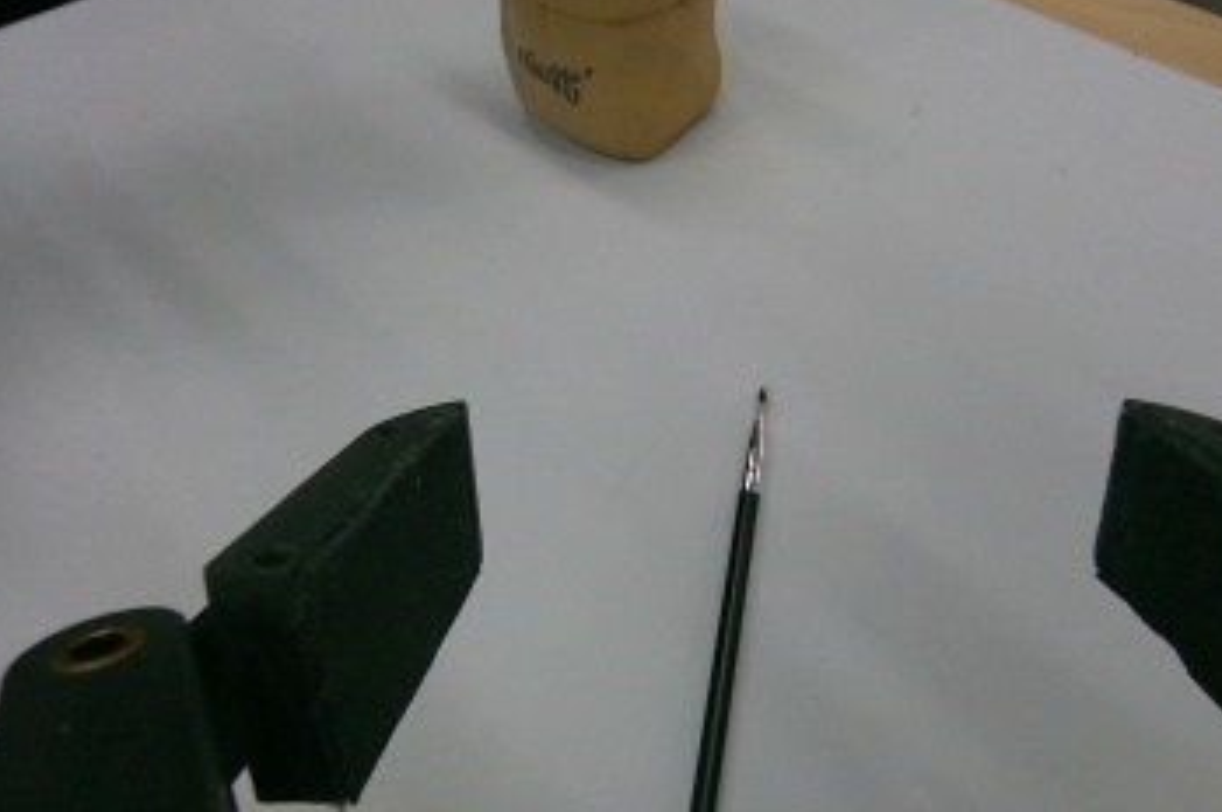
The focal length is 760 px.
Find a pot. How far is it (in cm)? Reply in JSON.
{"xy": [611, 61], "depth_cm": 26.0}
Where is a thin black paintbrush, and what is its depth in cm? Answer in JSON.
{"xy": [733, 610], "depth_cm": 19.2}
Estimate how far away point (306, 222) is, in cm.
28.0
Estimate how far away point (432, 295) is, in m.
0.258
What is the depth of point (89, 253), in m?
0.273
